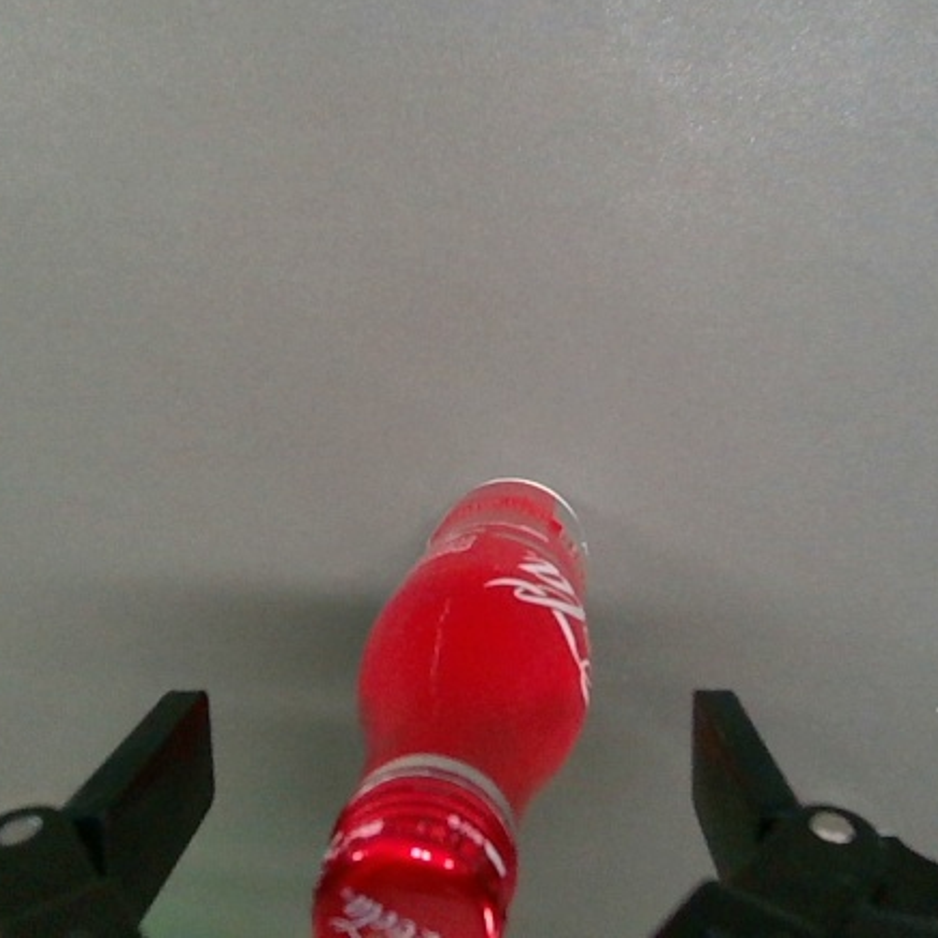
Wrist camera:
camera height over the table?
The lens's height over the table is 28.6 cm.
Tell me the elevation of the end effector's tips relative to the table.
The tool tip's height over the table is 13.9 cm.
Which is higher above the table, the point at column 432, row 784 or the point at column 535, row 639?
Of the point at column 432, row 784 and the point at column 535, row 639, the point at column 432, row 784 is higher.
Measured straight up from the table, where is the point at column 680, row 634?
Relative to the table, the height of the point at column 680, row 634 is 0.0 cm.
